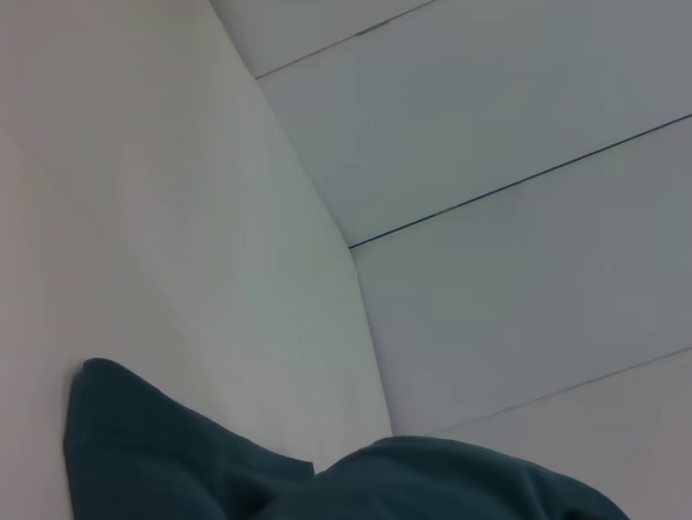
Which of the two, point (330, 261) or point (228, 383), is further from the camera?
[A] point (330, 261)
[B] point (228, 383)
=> A
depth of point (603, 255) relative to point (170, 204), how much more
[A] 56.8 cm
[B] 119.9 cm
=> A
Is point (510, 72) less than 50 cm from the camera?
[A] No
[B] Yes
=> A
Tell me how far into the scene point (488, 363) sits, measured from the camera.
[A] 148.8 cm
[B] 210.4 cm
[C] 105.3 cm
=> C
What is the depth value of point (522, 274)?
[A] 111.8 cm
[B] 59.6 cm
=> A
